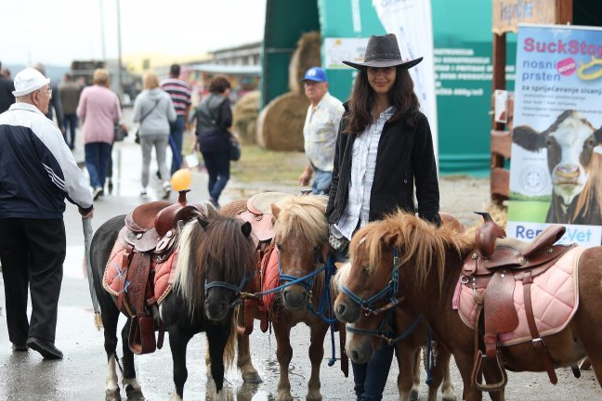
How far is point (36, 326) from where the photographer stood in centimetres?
653

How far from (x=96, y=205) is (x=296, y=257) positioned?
29.4 ft

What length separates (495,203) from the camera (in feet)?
35.1

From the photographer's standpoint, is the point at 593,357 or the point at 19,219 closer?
the point at 593,357

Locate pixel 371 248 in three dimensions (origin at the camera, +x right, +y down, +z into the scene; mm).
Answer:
(353, 241, 4500)

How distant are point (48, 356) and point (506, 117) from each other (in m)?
5.66

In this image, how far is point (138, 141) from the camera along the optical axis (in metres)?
14.2

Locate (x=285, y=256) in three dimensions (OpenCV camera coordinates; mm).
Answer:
(-88, 321, 5113)

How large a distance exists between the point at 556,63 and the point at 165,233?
4254 mm

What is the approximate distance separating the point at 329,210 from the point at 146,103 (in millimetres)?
9056

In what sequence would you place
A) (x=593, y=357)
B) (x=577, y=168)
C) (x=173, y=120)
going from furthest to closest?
(x=173, y=120) > (x=577, y=168) > (x=593, y=357)

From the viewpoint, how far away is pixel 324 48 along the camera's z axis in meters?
16.0

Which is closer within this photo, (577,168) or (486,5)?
(577,168)

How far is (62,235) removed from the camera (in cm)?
662

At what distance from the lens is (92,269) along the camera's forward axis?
617 centimetres

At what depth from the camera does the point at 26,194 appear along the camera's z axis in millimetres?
6354

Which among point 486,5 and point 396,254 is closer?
point 396,254

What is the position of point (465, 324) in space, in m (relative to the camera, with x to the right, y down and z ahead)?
(0.85, 0.64, 4.59)

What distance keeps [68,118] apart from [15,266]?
15.3 metres

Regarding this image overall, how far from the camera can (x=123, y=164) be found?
20.1 meters

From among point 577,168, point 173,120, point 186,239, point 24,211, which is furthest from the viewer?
point 173,120

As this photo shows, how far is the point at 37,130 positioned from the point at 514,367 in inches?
147

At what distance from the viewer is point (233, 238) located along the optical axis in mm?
4952
